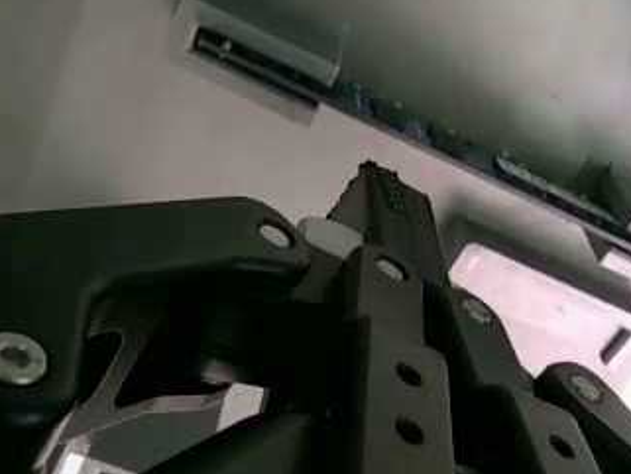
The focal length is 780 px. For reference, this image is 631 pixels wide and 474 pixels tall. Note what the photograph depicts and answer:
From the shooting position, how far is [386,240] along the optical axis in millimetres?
138

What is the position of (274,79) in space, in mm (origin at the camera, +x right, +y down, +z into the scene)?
(-8, -32, 163)

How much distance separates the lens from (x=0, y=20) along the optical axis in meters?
0.185

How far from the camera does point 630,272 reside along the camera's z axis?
0.600 feet

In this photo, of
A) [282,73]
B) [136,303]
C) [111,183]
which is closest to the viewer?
[136,303]

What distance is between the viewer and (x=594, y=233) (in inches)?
6.89

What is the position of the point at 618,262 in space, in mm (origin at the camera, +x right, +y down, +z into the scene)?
(71, 6, 180)

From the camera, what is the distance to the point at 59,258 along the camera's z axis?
0.092m

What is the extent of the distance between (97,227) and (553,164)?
130 millimetres

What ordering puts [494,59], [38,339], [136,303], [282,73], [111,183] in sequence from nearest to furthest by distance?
1. [38,339]
2. [136,303]
3. [282,73]
4. [494,59]
5. [111,183]

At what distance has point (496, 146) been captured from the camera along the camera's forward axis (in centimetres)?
19.4

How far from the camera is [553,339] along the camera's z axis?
21.9cm

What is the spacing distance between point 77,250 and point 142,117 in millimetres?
106

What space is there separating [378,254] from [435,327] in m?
0.015

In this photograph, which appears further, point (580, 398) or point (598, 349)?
point (598, 349)

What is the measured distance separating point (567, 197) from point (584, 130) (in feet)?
0.069

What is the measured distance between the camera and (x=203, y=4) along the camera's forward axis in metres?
0.157

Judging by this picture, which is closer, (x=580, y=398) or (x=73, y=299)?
(x=73, y=299)

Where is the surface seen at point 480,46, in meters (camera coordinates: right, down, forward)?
(0.038, -0.044, 0.182)

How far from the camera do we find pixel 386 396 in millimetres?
89

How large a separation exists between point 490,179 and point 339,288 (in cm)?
6.2

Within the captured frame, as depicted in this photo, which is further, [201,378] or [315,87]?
[315,87]

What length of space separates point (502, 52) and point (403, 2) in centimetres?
2.6
